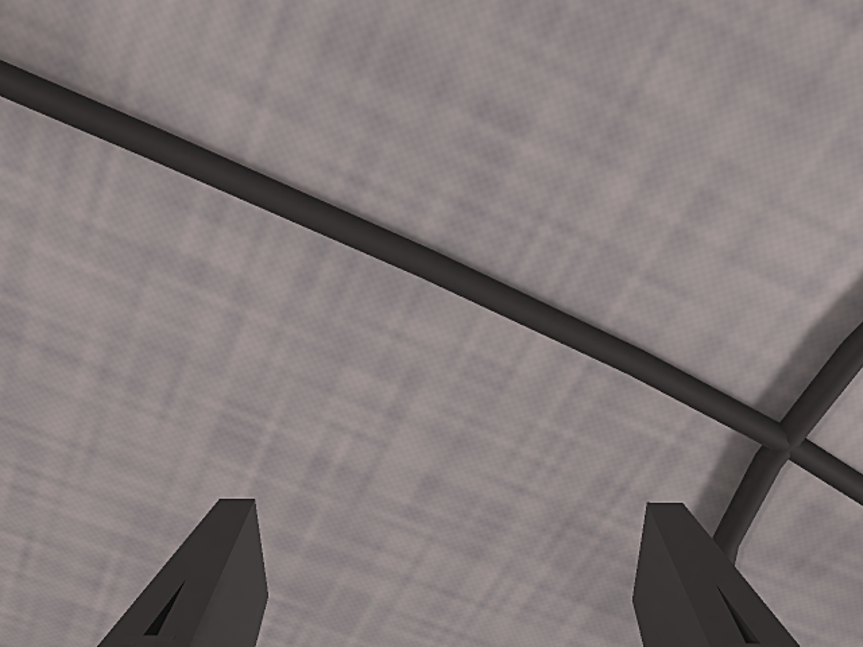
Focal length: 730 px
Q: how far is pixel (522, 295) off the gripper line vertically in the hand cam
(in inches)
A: Up: 0.3 inches.
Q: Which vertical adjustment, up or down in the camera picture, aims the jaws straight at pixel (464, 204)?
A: Up.
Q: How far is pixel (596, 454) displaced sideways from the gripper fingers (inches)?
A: Right: 1.2 inches.
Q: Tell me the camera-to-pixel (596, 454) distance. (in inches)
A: 5.9 inches.
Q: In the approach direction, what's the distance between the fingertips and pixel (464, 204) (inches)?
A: 2.3 inches.
